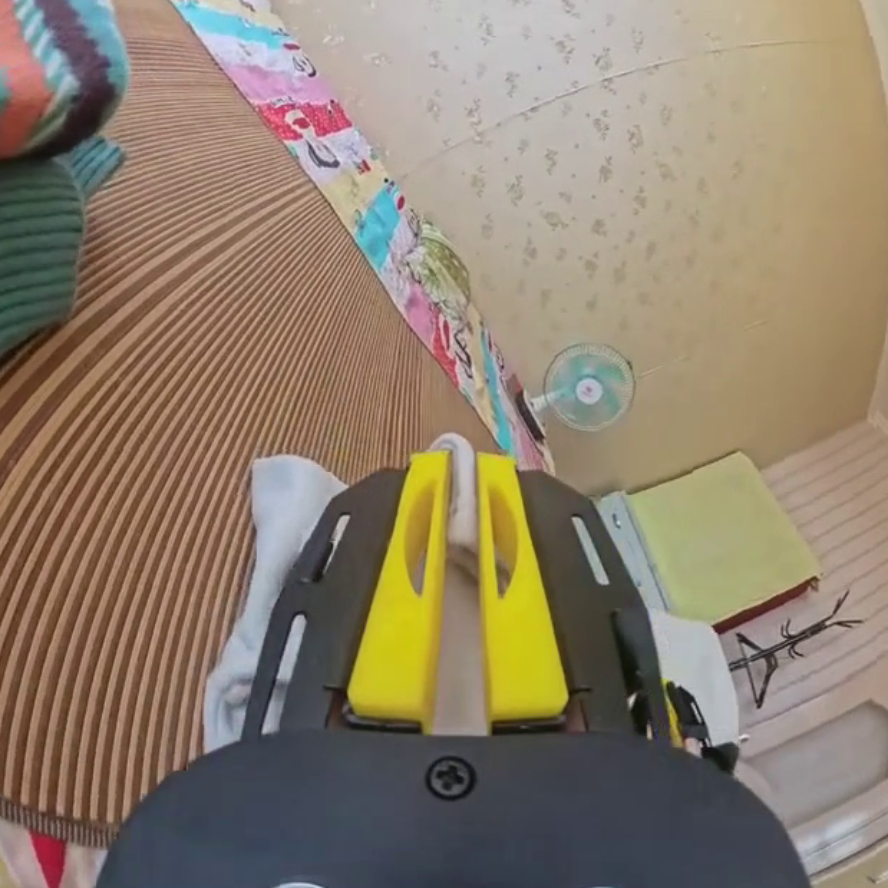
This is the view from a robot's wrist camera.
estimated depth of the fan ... 1.80 m
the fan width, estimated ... 0.41 m
